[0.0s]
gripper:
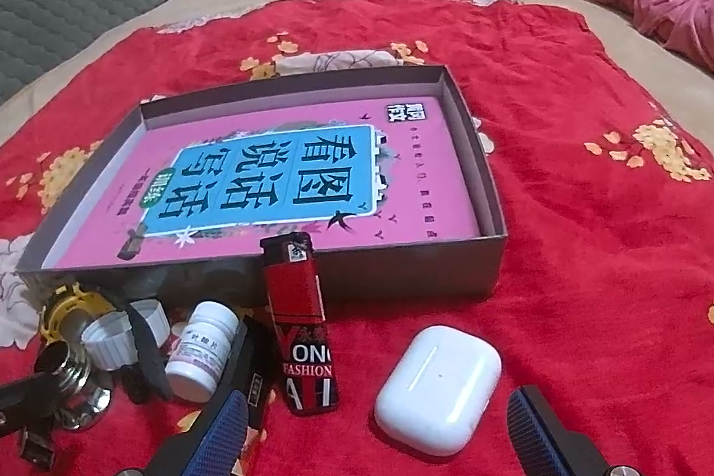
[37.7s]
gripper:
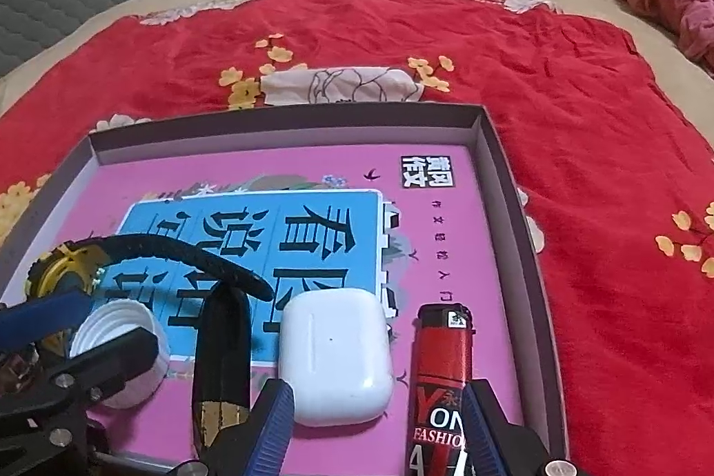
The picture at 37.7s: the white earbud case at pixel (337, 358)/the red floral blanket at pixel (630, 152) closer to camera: The white earbud case.
